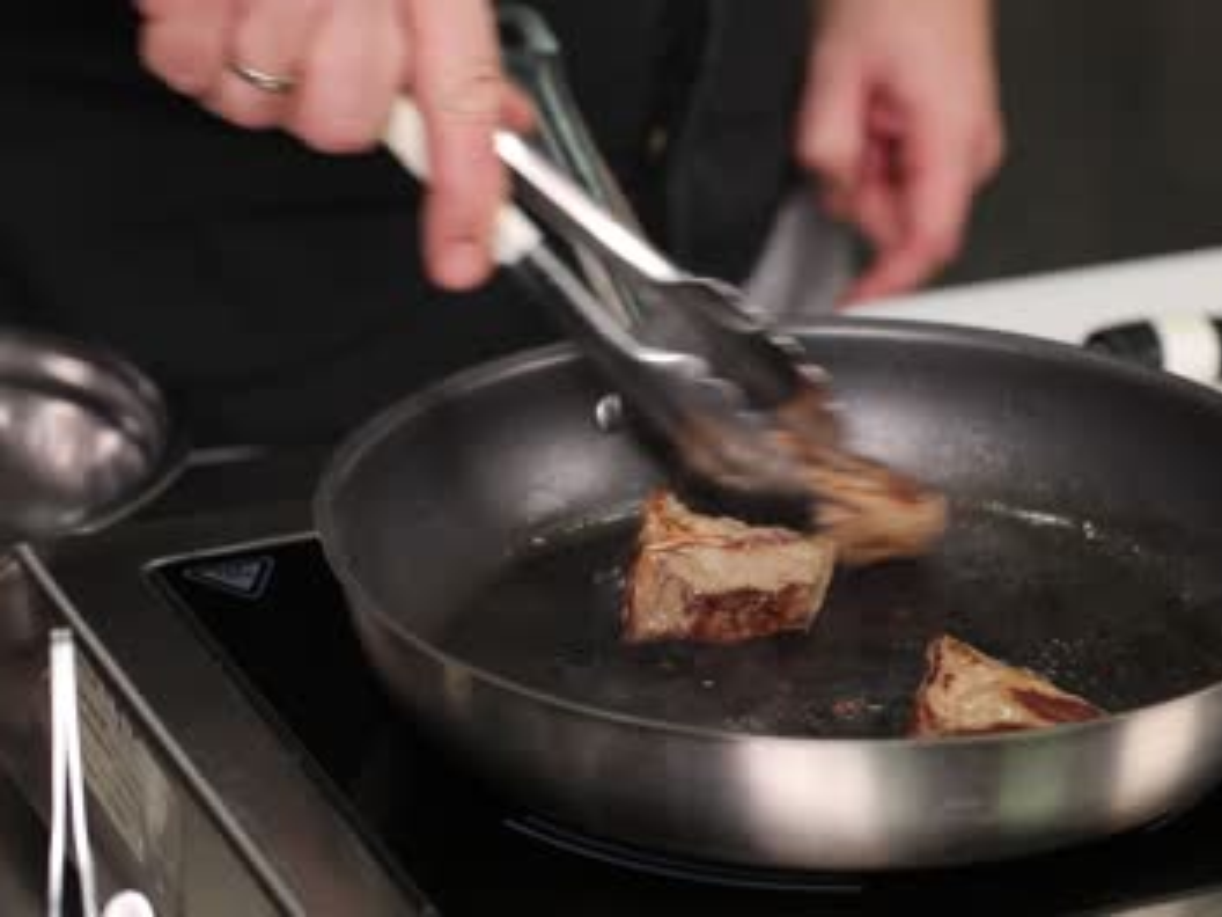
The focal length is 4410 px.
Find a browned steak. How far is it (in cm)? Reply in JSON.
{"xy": [987, 696], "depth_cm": 108.8}
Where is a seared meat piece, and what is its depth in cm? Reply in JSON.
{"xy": [720, 578], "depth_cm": 114.9}
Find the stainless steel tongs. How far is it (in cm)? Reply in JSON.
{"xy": [661, 338], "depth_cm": 124.7}
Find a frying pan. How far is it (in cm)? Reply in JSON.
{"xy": [817, 717], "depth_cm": 113.0}
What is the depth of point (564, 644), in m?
1.171
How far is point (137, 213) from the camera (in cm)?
160.1
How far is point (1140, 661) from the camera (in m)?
1.168
